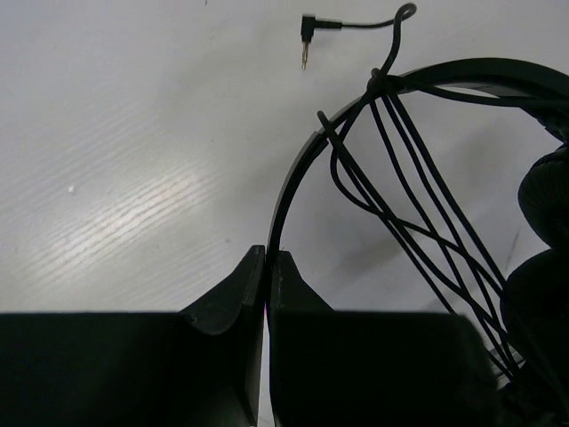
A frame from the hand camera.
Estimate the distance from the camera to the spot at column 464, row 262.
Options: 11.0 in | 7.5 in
11.0 in
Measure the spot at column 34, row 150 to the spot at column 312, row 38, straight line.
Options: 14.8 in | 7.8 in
7.8 in
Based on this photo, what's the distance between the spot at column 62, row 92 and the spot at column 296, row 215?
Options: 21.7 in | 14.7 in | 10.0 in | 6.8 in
6.8 in
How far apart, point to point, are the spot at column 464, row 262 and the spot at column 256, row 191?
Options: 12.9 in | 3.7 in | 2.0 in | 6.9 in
6.9 in
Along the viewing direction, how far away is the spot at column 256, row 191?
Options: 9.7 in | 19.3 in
9.7 in
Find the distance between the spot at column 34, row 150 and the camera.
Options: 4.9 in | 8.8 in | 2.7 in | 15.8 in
8.8 in
